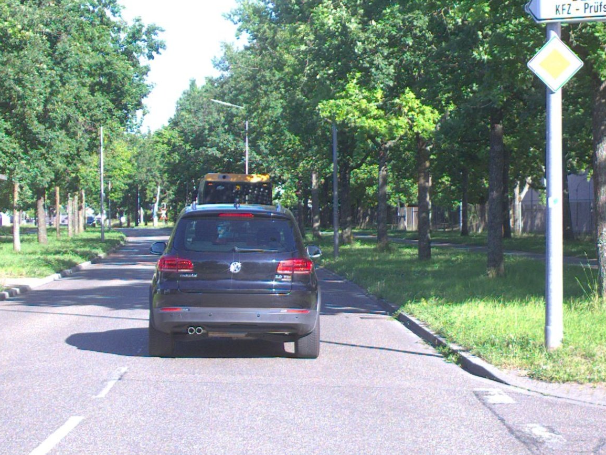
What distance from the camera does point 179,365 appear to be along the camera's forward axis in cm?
1850

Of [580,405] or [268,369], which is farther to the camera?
[268,369]

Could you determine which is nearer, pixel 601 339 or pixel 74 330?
pixel 601 339

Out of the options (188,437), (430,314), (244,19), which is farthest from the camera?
(244,19)

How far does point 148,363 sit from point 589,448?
288 inches

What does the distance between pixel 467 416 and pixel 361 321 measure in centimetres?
1200

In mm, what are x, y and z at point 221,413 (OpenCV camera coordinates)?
(-636, 1435, 14002)

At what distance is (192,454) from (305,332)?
682cm

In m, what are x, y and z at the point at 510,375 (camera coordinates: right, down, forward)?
(2.01, 1.43, 17.43)

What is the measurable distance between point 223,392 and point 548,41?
27.8ft

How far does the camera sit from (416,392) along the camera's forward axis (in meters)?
16.0

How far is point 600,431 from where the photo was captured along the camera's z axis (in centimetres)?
1311

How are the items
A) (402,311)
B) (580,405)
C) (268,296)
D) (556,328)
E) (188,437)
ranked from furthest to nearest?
(402,311)
(556,328)
(268,296)
(580,405)
(188,437)

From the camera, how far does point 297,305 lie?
1827cm

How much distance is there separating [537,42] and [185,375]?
761cm

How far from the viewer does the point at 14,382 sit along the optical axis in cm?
1675

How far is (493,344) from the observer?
19431 mm

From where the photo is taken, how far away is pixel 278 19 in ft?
201

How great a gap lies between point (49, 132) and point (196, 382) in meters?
40.9

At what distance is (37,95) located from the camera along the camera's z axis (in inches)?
1875

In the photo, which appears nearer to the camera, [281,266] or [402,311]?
[281,266]

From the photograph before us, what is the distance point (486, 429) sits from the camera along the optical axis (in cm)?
1323

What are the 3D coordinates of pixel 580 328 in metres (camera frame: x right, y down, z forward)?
(3.13, 1.13, 20.31)
